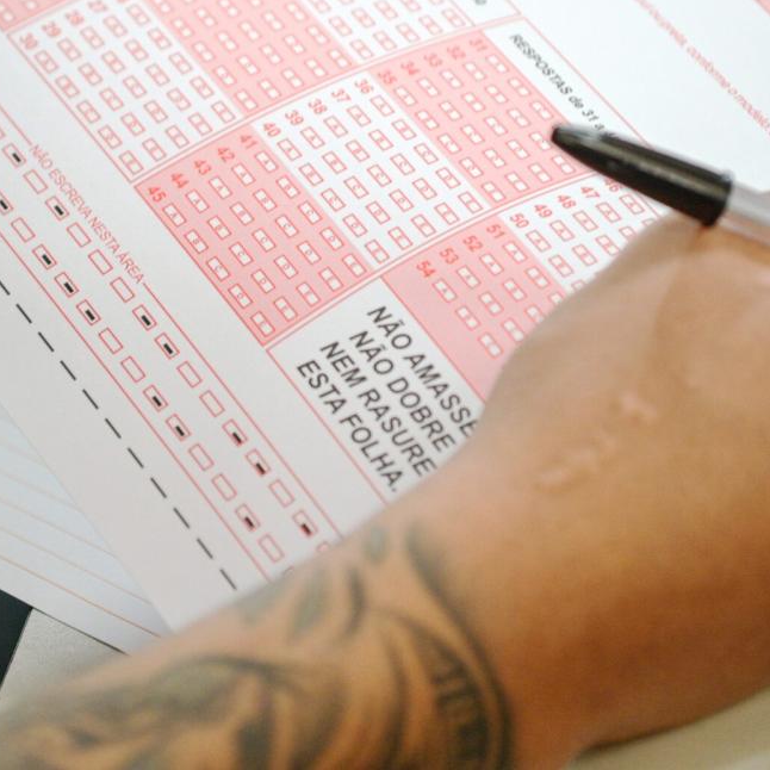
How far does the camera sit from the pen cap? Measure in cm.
48.1 cm

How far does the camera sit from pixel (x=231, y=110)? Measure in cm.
54.3 cm

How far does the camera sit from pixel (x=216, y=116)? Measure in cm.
54.2 cm

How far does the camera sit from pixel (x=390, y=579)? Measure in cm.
45.8 cm

